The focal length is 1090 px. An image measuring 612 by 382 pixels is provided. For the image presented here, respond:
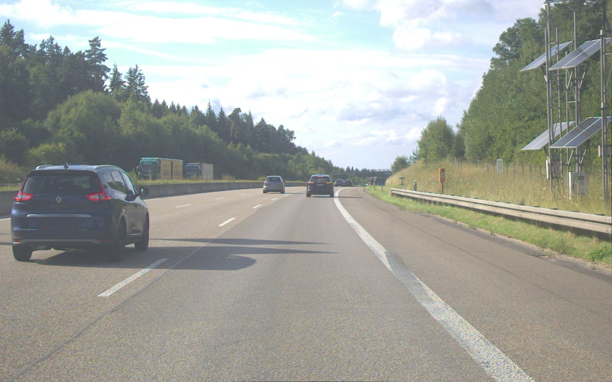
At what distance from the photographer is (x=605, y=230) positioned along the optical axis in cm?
2036

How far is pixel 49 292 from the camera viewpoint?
13.9m

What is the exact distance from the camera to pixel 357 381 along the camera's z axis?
8.12m

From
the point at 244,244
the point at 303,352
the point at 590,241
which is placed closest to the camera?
the point at 303,352

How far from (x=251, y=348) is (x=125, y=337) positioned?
134 centimetres

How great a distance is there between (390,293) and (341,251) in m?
7.53

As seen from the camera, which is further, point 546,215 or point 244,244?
point 546,215

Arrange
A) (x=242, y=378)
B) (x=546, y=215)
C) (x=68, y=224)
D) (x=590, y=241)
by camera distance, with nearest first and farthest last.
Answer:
(x=242, y=378) < (x=68, y=224) < (x=590, y=241) < (x=546, y=215)

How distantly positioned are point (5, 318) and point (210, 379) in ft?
12.8

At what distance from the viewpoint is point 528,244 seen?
24.7 meters

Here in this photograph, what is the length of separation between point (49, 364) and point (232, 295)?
524cm

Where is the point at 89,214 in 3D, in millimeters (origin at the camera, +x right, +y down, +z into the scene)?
(-3210, 405, 16349)

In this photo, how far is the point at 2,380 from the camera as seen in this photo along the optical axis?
26.3 feet

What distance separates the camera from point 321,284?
15.2 metres

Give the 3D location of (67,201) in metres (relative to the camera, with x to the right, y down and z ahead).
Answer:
(-3.53, 0.22, 16.30)

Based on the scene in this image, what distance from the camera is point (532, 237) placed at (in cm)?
2480

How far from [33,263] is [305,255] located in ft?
17.2

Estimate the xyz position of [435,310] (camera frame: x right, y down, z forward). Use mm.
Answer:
(1479, 1388, 12314)

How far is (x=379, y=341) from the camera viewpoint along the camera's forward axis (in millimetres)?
10062

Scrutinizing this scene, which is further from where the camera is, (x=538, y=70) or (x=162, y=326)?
(x=538, y=70)

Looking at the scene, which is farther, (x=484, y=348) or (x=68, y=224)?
(x=68, y=224)

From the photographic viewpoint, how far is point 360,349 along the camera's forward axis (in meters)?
9.50

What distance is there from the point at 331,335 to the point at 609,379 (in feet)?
9.75
